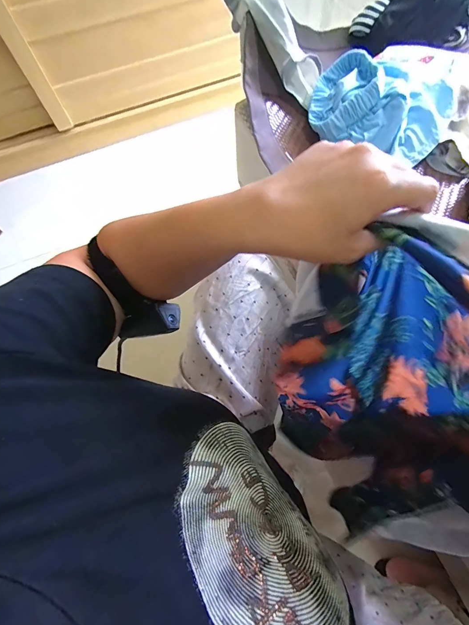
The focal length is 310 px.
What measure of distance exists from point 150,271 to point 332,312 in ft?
0.563

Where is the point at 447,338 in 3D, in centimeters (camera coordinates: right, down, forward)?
(18.9, 2.5, 25.7)

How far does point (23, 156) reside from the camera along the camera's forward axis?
119.1 cm

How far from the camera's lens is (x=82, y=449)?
179 mm

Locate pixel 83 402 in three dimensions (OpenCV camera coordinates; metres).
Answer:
(-0.097, 0.061, 0.207)

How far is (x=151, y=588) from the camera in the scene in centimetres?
14.4

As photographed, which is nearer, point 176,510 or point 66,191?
point 176,510

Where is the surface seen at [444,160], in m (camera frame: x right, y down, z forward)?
(0.367, -0.259, 0.538)

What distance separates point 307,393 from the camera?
1.261 feet

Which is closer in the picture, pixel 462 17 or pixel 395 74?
pixel 395 74

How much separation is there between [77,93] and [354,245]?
1.239 metres

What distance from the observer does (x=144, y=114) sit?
1.234m

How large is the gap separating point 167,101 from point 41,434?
1343mm

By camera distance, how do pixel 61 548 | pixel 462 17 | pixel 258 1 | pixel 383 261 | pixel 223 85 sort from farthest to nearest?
pixel 223 85 → pixel 462 17 → pixel 258 1 → pixel 383 261 → pixel 61 548

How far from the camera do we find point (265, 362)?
519 mm

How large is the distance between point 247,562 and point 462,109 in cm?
72.0

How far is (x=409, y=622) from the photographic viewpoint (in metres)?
0.334

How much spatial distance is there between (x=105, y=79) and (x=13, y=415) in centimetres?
124.8

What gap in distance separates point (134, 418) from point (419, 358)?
28.5 cm

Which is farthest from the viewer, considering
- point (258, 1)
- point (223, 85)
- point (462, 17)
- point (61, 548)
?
point (223, 85)

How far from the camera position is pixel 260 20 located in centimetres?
52.8

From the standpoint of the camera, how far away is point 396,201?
0.190 meters

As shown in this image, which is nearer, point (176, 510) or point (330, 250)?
point (176, 510)
